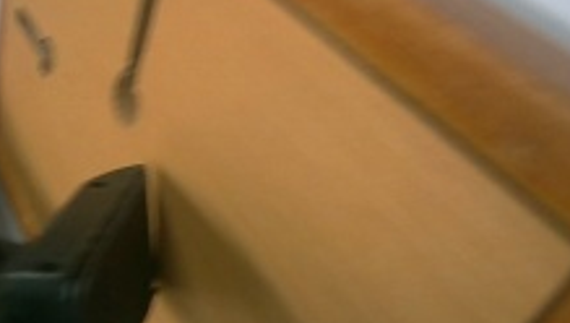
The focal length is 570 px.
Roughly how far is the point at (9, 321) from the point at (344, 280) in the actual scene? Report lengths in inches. 1.6 in
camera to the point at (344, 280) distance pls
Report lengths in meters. 0.076 m
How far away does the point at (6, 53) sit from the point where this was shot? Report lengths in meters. 0.167 m
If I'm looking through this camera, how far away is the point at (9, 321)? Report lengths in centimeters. 6.5 cm
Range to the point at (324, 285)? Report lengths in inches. 3.1 in
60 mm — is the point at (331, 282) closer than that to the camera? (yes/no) no
